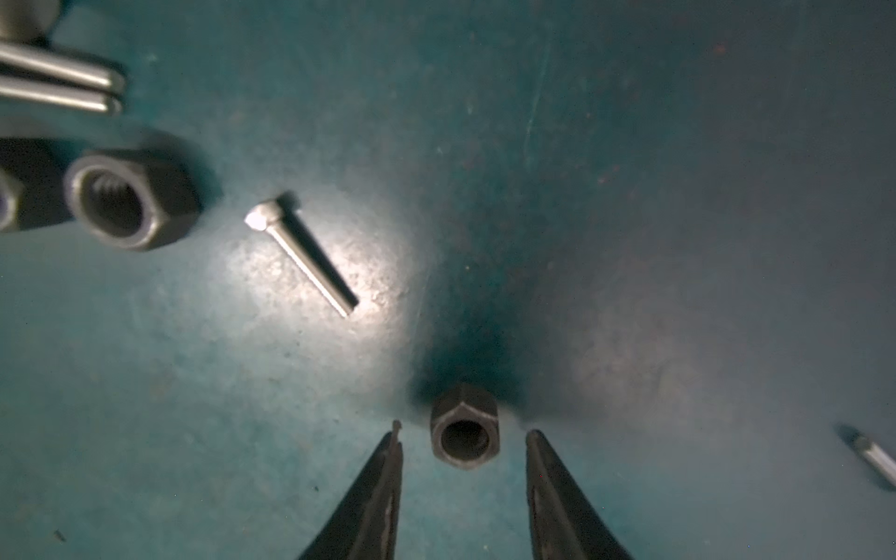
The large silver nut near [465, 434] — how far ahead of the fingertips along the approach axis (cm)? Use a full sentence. The gripper's remaining advance to be level with the large silver nut near [465, 434] is 0.6 cm.
